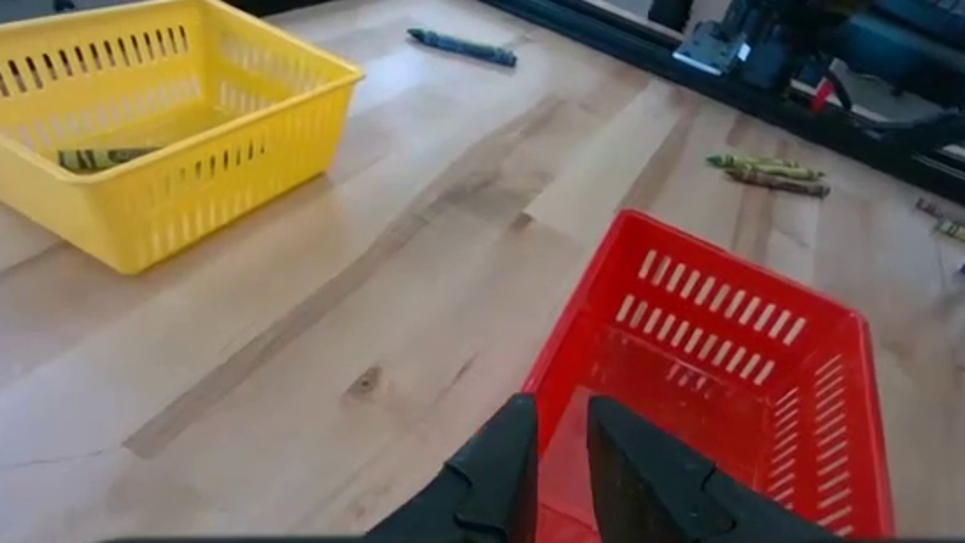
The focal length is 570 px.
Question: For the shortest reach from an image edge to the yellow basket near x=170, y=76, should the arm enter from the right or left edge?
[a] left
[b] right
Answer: a

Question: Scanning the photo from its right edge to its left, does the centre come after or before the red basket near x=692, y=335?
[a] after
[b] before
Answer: a

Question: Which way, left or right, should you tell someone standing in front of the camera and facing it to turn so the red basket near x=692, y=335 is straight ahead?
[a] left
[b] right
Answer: a

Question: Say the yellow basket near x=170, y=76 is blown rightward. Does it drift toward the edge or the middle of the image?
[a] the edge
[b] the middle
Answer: b

